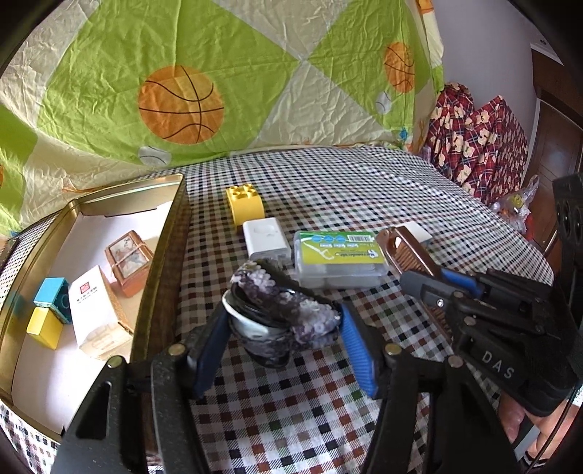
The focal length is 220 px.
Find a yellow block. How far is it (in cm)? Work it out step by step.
Position in the image: (246, 203)
Opposite edges: (230, 207), (261, 198)
Span in pixels = √((261 - 230)² + (207 - 198)²) = 32 px
Physical span ≈ 3.2 cm
Distance = focal length × physical span / span in pixels = 220 × 3.2 / 32 = 22.0 cm
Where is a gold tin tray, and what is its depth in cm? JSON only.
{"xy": [155, 333], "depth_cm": 10.8}
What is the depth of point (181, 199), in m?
0.21
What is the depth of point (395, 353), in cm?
7.1
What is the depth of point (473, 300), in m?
0.09
